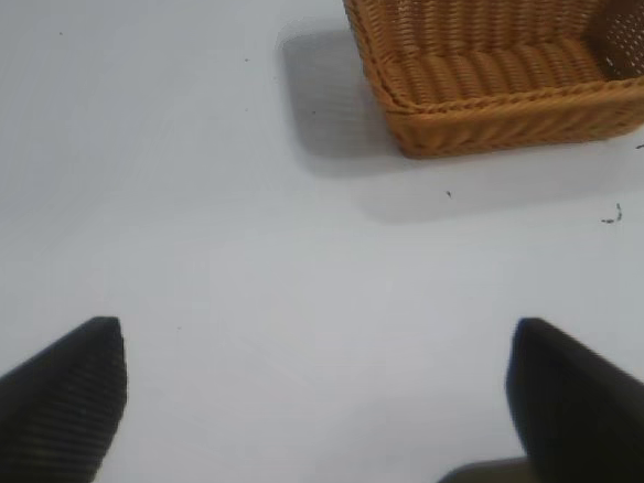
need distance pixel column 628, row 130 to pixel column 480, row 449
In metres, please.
Approximately 0.282 metres
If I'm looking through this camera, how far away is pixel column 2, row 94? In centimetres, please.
Approximately 49.7 centimetres
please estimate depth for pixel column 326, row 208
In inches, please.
Approximately 16.5 inches
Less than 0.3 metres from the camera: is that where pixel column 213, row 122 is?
No
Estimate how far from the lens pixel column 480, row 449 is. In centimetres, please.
Approximately 32.1 centimetres
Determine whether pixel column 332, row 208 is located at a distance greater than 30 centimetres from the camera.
Yes
